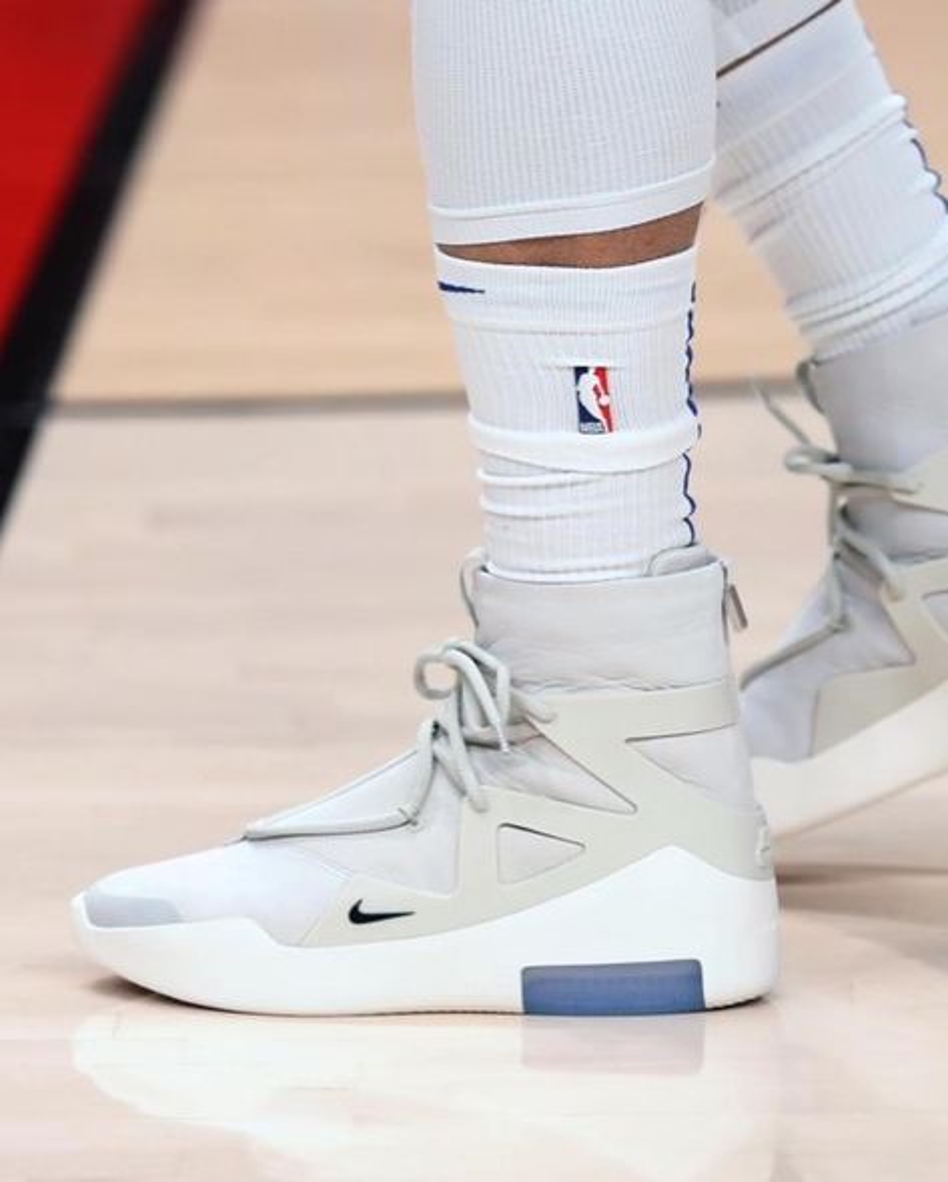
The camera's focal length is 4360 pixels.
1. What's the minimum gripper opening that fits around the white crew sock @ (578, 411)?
Roughly 0.10m
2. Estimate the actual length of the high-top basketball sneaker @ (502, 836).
Roughly 0.30m
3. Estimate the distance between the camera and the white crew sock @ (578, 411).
Roughly 1.97m
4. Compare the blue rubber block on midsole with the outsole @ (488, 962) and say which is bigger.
The outsole
